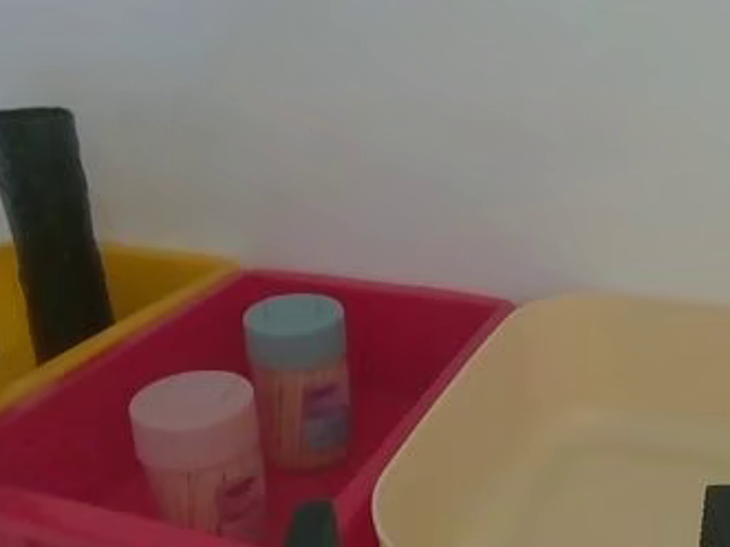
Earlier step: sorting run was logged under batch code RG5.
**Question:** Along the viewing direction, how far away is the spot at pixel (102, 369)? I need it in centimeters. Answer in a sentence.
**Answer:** Measured from the camera, the spot at pixel (102, 369) is 43.3 centimetres away.

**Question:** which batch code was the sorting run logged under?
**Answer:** RG5

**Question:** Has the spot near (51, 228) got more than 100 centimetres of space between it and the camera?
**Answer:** No

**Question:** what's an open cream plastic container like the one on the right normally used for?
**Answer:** It's used for holding or sorting small items.

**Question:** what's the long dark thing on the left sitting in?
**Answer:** the yellow bin

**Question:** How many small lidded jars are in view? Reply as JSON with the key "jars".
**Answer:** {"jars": 2}

